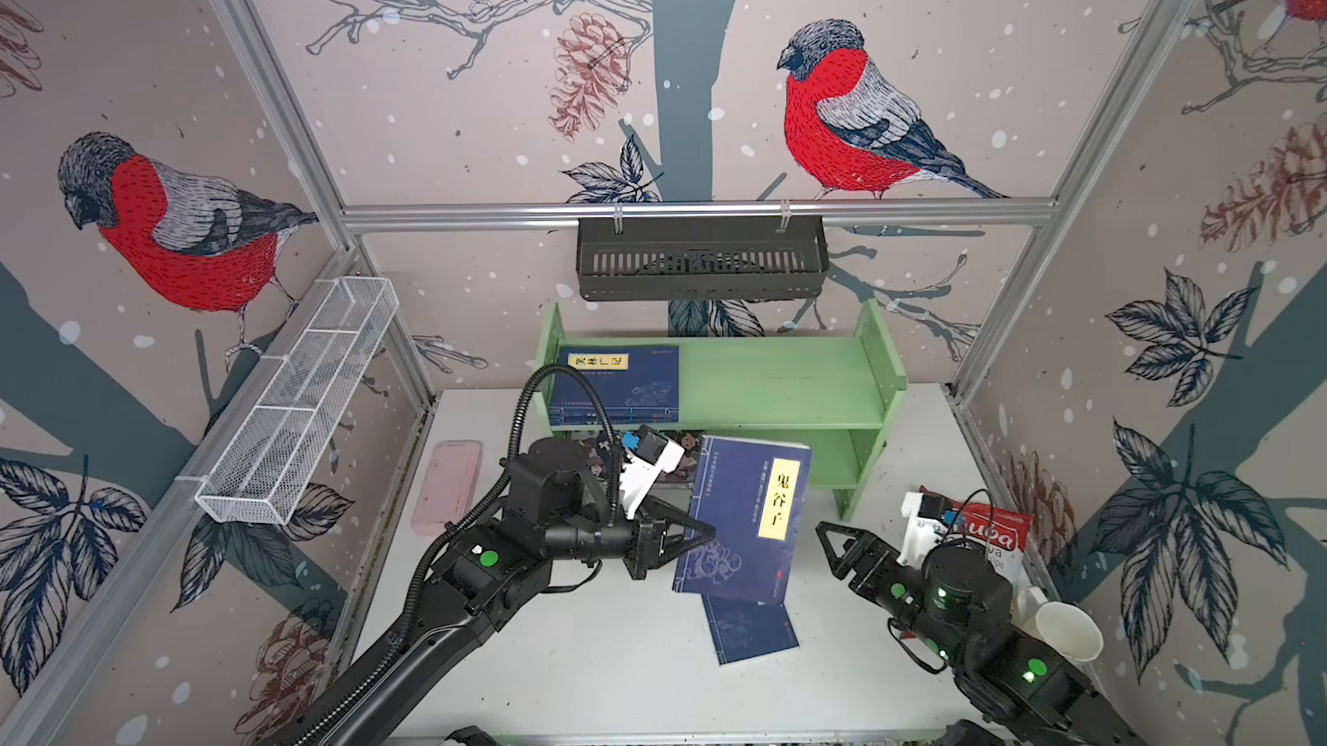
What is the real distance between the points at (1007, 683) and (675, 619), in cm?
49.6
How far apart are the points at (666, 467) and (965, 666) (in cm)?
34.6
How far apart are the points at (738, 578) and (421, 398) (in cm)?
90.1
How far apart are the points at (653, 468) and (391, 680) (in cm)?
28.8
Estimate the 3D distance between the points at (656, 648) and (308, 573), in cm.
55.6
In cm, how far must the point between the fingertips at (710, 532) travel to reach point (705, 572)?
4.7
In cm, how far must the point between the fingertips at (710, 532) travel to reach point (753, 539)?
4.9
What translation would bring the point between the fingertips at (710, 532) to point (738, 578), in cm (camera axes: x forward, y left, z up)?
1.0, -3.3, -5.4
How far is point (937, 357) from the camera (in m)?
1.200
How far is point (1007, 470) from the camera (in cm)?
111.4
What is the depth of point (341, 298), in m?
0.917
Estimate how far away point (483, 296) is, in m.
1.085
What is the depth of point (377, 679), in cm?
42.6
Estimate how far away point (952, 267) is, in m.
1.048
